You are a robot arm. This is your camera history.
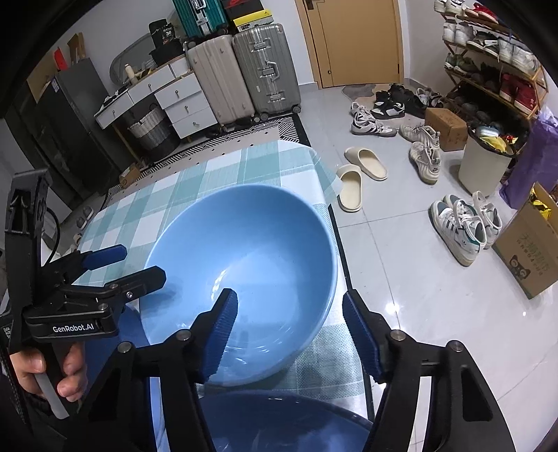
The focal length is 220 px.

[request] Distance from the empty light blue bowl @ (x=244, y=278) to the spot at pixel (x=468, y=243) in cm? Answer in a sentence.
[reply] The Euclidean distance from the spot at pixel (x=468, y=243) to the empty light blue bowl @ (x=244, y=278) measures 79.7 cm.
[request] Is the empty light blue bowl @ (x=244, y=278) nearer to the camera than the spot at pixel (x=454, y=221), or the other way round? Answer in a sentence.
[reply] Comparing how far the spot at pixel (x=454, y=221) and the empty light blue bowl @ (x=244, y=278) are from the camera, the nearer is the empty light blue bowl @ (x=244, y=278).
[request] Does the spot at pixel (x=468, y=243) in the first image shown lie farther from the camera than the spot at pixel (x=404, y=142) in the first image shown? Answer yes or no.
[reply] no
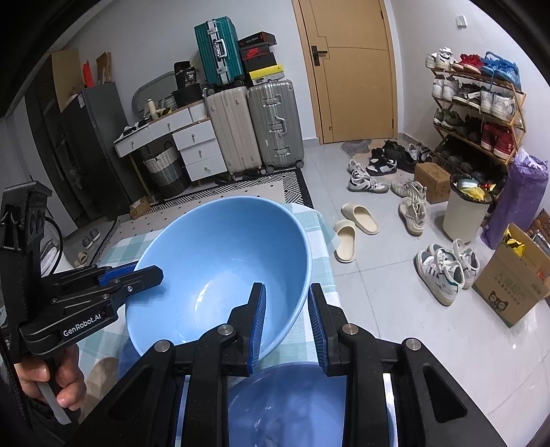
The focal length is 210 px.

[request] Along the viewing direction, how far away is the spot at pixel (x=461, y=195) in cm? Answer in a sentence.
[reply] The camera is separated from the spot at pixel (x=461, y=195) by 77.9 cm.
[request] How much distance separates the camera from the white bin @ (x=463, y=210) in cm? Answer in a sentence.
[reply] From where the picture was taken, the white bin @ (x=463, y=210) is about 80.8 cm away.
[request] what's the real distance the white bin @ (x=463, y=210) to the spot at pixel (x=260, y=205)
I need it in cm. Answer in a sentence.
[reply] The straight-line distance between the white bin @ (x=463, y=210) and the spot at pixel (x=260, y=205) is 114.5 cm.
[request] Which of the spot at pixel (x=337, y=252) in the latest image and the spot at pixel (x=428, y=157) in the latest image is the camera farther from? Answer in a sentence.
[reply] Given the spot at pixel (x=337, y=252) in the latest image and the spot at pixel (x=428, y=157) in the latest image, the farther one from the lens is the spot at pixel (x=428, y=157) in the latest image.
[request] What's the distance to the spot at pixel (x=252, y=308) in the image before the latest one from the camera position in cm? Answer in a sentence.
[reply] The image puts the spot at pixel (x=252, y=308) in the image before the latest one at a depth of 20.6 cm.
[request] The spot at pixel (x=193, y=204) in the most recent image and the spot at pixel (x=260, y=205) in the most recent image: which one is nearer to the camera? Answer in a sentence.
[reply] Between the spot at pixel (x=193, y=204) in the most recent image and the spot at pixel (x=260, y=205) in the most recent image, the lens is nearest to the spot at pixel (x=260, y=205) in the most recent image.
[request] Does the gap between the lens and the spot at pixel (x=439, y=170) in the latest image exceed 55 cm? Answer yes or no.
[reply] yes
